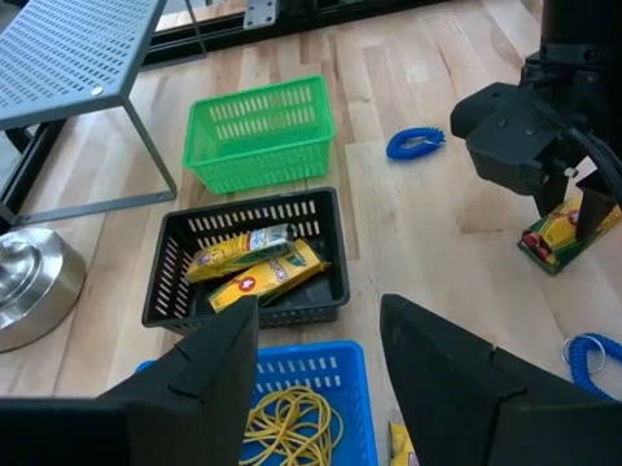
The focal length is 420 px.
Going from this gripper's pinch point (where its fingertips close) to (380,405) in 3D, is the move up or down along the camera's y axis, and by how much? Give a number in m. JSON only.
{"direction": "down", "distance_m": 0.100}

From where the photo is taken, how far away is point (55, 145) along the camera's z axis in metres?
0.57

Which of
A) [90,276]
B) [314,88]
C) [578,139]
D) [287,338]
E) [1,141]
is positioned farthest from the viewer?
[1,141]

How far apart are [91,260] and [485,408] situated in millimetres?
440

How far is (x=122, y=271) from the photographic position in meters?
0.41

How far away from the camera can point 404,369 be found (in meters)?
0.09

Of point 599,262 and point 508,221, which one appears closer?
point 599,262

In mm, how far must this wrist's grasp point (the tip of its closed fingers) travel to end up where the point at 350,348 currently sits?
164

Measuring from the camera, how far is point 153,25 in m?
0.46

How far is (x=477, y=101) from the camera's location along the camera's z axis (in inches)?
12.96

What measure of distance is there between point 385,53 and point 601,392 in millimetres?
459

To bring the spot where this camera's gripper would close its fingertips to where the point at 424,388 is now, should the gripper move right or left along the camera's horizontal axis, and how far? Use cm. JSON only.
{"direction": "right", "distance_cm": 1.9}

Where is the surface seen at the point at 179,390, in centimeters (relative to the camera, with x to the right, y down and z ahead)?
(-1.9, 2.2, 5.8)

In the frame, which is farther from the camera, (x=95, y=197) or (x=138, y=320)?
(x=95, y=197)

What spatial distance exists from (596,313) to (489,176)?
0.14 metres

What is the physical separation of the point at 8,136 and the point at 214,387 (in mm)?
695

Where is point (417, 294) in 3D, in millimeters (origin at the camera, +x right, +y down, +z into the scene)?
(85, 49, 343)

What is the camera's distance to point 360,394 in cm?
24.8

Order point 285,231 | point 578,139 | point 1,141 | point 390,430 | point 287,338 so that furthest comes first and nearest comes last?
point 1,141 > point 285,231 > point 287,338 > point 390,430 > point 578,139

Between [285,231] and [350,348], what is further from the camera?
[285,231]

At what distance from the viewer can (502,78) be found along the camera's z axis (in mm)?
496

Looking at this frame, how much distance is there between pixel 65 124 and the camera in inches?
23.60

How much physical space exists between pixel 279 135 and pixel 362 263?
0.21 m

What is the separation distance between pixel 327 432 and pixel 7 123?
383 mm

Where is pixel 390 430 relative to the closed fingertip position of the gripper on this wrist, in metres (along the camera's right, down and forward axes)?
(0.049, 0.110, 0.168)

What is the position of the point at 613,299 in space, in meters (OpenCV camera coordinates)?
(0.219, 0.049, 0.316)

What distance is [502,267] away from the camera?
346 millimetres
